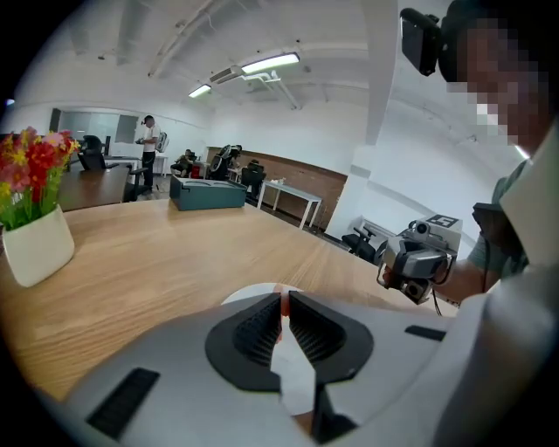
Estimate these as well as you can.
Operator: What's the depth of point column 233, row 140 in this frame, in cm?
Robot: The depth is 384.5 cm.
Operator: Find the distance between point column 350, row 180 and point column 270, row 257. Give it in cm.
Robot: Roughly 278.5 cm in a straight line.
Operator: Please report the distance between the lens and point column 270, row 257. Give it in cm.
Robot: Close to 26.6 cm.
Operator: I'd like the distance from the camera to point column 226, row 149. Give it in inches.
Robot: About 116.4 in from the camera.
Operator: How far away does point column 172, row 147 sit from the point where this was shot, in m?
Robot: Maybe 3.520 m.
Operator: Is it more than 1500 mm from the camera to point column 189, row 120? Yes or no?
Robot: Yes.
